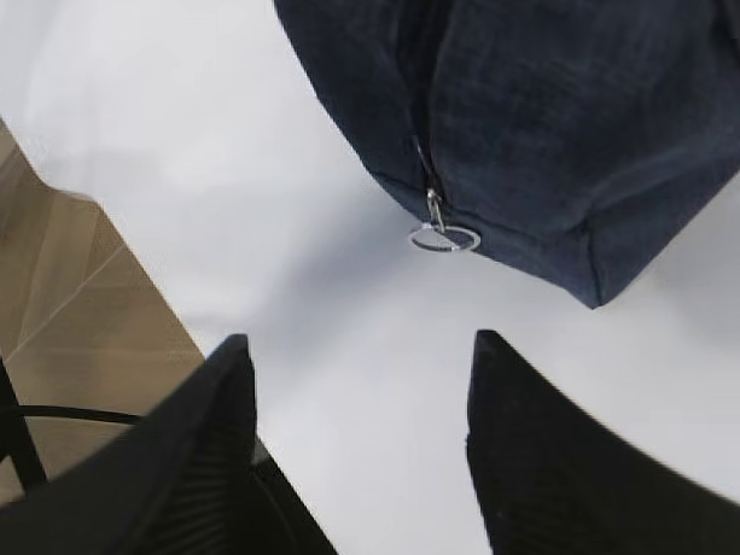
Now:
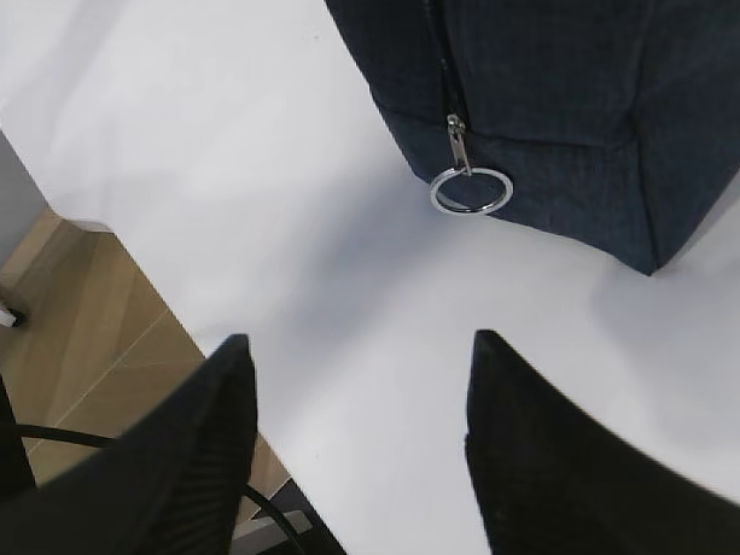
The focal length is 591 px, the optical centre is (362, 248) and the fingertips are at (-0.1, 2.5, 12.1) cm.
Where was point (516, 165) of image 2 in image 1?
[484, 230]
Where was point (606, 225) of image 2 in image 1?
[559, 276]
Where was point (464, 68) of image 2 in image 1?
[441, 171]
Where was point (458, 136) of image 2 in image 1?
[434, 204]
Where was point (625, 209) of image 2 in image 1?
[574, 274]
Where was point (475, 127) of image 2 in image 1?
[449, 202]
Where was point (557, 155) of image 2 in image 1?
[519, 236]
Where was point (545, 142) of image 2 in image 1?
[509, 229]
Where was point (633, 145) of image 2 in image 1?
[584, 235]
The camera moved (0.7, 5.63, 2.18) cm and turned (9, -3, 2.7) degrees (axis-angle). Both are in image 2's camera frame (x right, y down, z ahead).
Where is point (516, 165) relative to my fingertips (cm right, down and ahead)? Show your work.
In image 1: (484, 230)
Lens distortion: small
Without the rotation = (484, 230) rotated by (-9, 3, -2.7) degrees = (519, 317)
Disparity in y = 317 - 165 = 152 px
Pixels from centre = 317 - 248 = 69 px
Depth = (focal length * move down - pixels from centre * move ahead) / disparity = (591 * 5.63 - 69 * 2.18) / 152 = (3327.33 - 150.42) / 152 = 3176.91 / 152 = 20.9 cm
Right of the camera = (x - centre x) * depth / focal length = (516 - 362) * 20.9 / 591 = 5.4 cm
Down from the camera = (y - centre y) * depth / focal length = (165 - 248) * 20.9 / 591 = -2.9 cm
Offset = (right, down, depth) - fingertips = (5.4, -2.9, 20.9) - (-0.1, 2.5, 12.1) = (5.5, -5.4, 8.8) cm
Would closing now pinch that exact spot? no
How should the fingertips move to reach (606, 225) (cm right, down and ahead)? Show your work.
In image 1: (559, 276)
Lens distortion: small
Without the rotation = (559, 276) rotated by (-9, 3, -2.7) degrees = (602, 361)
Disparity in y = 361 - 225 = 136 px
Pixels from centre = 361 - 248 = 113 px
Depth = (focal length * move down - pixels from centre * move ahead) / disparity = (591 * 5.63 - 113 * 2.18) / 136 = (3327.33 - 246.34) / 136 = 3080.99 / 136 = 22.7 cm
Right of the camera = (x - centre x) * depth / focal length = (606 - 362) * 22.7 / 591 = 9.4 cm
Down from the camera = (y - centre y) * depth / focal length = (225 - 248) * 22.7 / 591 = -0.9 cm
Offset = (right, down, depth) - fingertips = (9.4, -0.9, 22.7) - (-0.1, 2.5, 12.1) = (9.5, -3.4, 10.6) cm
Would closing now pinch that exact spot? no
